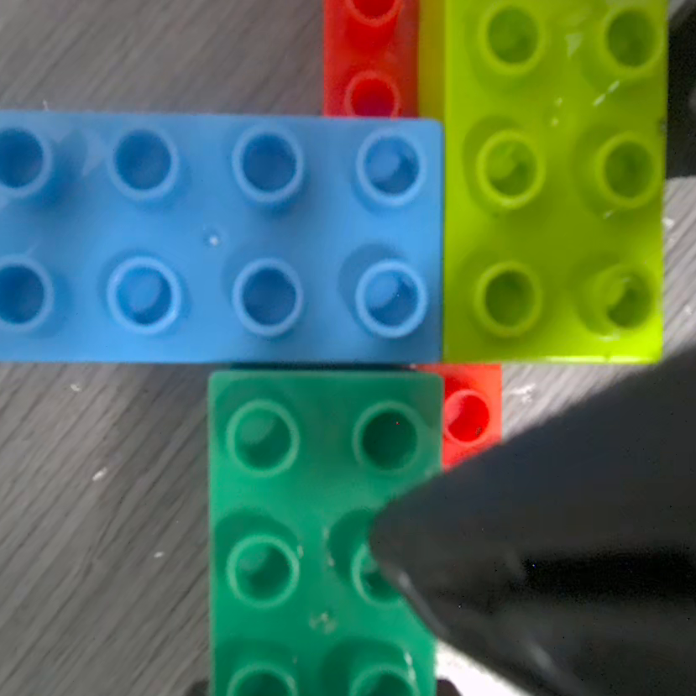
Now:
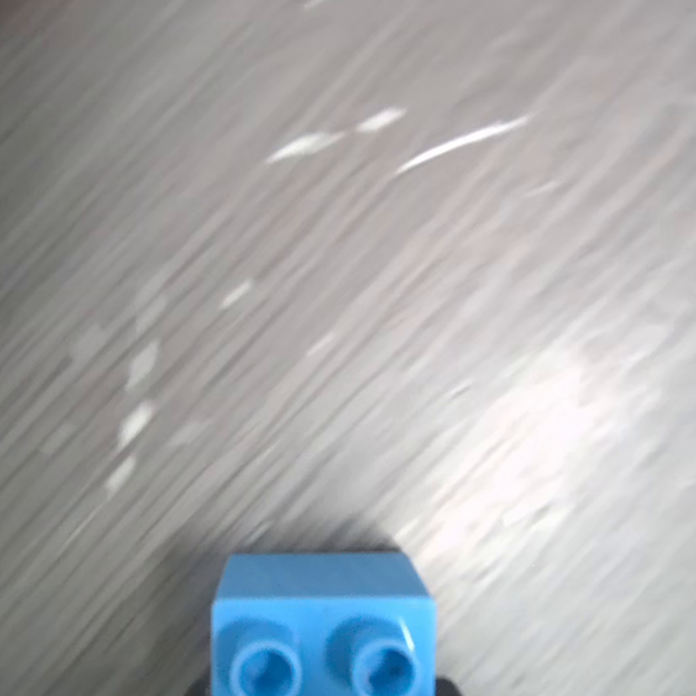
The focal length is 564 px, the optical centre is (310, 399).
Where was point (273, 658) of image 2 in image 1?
moved
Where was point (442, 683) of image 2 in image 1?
on the gripper
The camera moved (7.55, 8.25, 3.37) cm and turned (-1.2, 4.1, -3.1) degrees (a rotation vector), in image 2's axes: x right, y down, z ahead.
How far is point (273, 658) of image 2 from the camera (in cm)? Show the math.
In image 1: it moved, so can't triangulate
Depth by eye ~ 7.8 cm
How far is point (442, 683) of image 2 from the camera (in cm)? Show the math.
In image 1: it moves with the camera, so can't triangulate
Depth by eye ~ 9.1 cm
